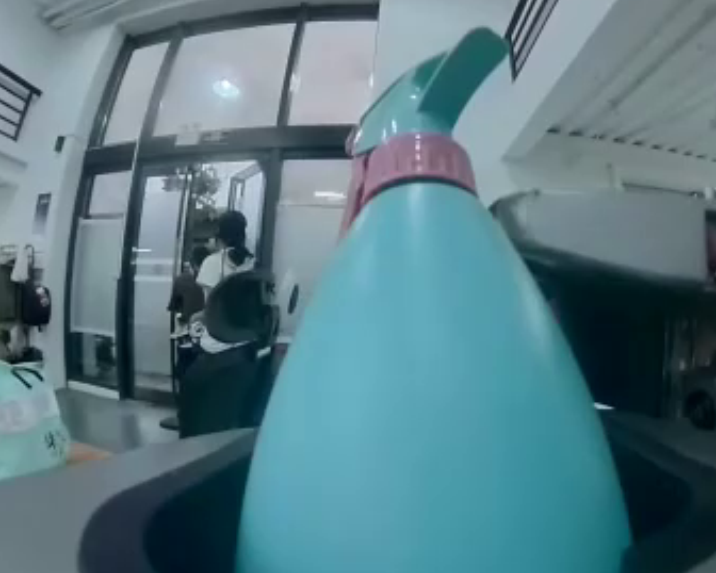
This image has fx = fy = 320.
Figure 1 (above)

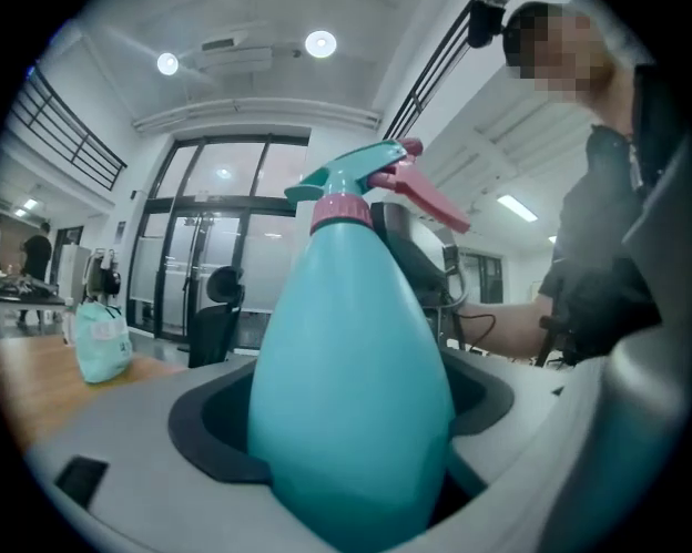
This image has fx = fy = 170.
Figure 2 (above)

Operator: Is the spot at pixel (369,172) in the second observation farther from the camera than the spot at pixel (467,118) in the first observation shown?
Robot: no
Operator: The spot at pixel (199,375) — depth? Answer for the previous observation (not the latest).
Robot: 109 cm
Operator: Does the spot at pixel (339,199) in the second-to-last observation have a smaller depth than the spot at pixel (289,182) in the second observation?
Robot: no
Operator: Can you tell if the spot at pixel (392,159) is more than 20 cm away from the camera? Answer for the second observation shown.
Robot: no
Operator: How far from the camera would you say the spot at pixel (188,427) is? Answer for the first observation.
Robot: 110 cm
